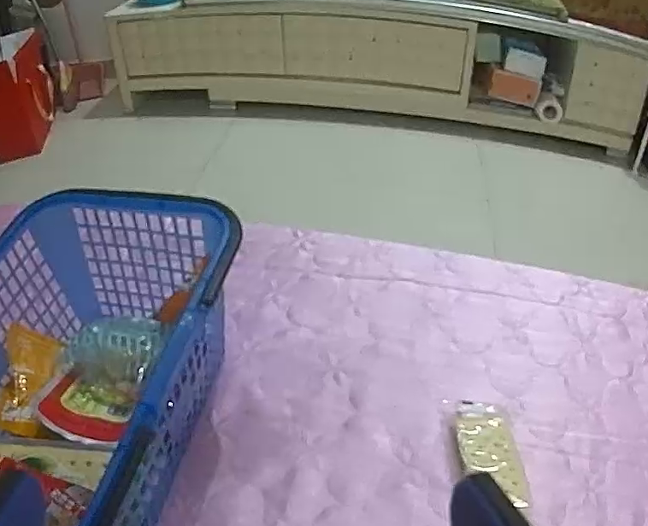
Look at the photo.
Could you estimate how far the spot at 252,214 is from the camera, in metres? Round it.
about 1.26 m

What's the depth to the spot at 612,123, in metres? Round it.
about 1.46 m

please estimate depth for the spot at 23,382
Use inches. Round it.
about 13 in

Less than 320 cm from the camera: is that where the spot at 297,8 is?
yep

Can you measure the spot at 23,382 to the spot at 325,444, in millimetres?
about 224 mm

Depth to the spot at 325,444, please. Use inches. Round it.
about 14 in

